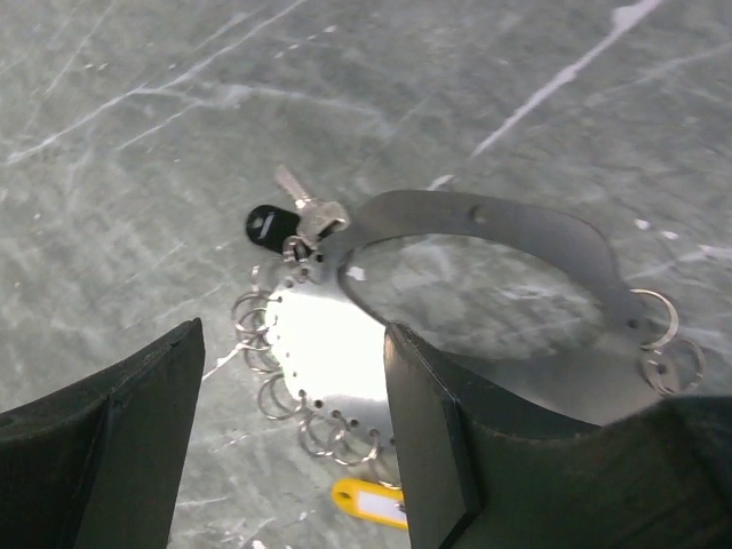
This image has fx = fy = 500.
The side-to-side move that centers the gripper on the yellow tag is 1.2 inches right.
